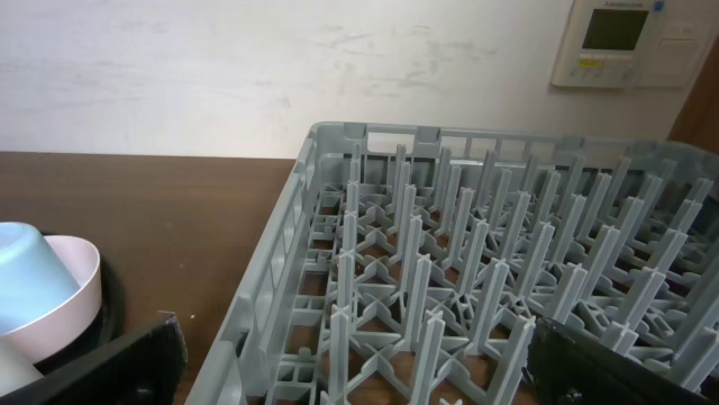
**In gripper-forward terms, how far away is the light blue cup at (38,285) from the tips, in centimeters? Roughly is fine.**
14

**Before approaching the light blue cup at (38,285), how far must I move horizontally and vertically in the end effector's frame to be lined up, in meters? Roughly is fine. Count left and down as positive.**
[0.23, 0.09]

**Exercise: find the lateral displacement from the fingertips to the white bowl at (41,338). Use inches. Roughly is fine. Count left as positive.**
9

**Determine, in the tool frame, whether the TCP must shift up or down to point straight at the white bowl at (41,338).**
down

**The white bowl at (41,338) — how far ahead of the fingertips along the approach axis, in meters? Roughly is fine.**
0.12

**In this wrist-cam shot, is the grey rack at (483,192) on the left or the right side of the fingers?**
right

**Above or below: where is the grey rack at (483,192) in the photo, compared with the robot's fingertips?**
above

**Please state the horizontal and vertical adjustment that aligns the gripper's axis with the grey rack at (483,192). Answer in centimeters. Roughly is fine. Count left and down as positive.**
[-16, 11]

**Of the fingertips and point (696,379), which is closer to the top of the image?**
the fingertips

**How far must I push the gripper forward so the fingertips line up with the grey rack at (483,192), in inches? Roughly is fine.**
14

